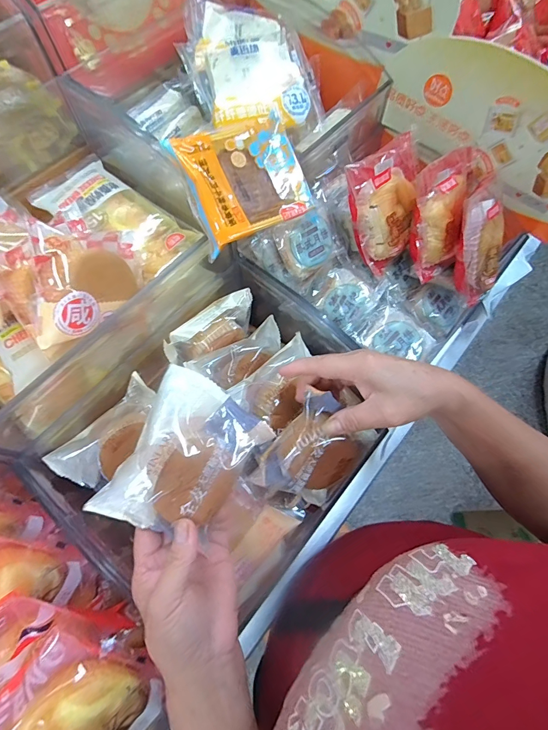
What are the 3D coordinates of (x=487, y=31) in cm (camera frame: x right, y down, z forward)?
(26.0, -40.8, 44.1)

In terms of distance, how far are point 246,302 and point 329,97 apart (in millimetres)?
351

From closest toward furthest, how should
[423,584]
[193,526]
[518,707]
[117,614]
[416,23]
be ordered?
1. [518,707]
2. [423,584]
3. [193,526]
4. [117,614]
5. [416,23]

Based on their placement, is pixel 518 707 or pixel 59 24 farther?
pixel 59 24

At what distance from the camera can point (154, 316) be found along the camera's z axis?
403mm

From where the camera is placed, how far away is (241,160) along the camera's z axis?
0.347 m

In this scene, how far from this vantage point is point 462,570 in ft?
0.778

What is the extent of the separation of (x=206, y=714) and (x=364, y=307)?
37.7 cm

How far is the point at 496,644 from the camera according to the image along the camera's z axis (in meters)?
0.198

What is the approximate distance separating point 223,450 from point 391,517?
42.52 inches

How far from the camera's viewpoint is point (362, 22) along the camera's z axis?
43.0 cm

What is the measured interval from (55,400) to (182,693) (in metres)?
0.272

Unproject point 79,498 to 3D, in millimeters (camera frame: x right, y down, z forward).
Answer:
(-194, 132, 374)

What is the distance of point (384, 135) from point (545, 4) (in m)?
0.220

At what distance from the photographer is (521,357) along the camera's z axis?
1.400 metres

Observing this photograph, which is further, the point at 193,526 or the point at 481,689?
the point at 193,526

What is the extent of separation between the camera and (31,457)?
0.352 metres

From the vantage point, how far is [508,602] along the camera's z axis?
0.211 metres

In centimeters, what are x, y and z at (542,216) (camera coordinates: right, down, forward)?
(33.7, -18.8, 46.3)

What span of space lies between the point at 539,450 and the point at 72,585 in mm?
418

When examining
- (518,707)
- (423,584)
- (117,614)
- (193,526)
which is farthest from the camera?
(117,614)

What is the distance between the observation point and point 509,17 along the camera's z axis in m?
0.413

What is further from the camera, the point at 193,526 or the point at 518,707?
the point at 193,526
